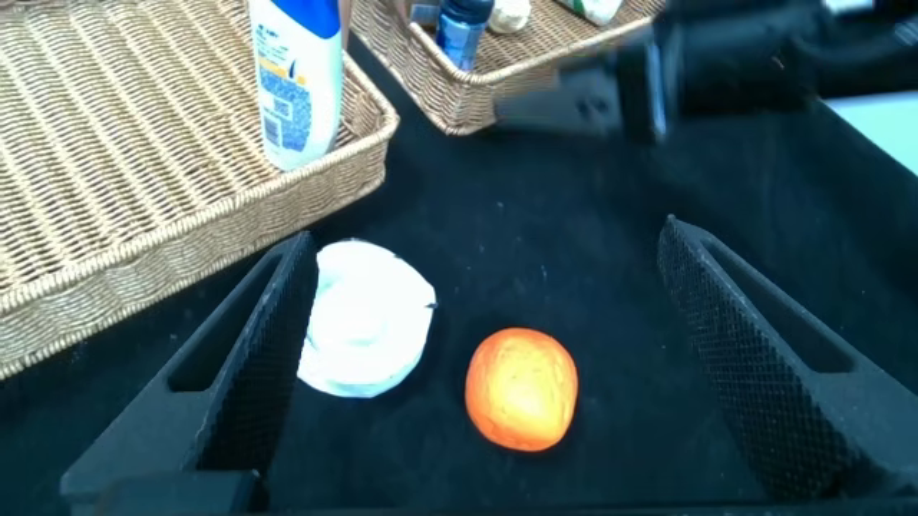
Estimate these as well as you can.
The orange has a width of 0.068 m.
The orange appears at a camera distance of 0.271 m.
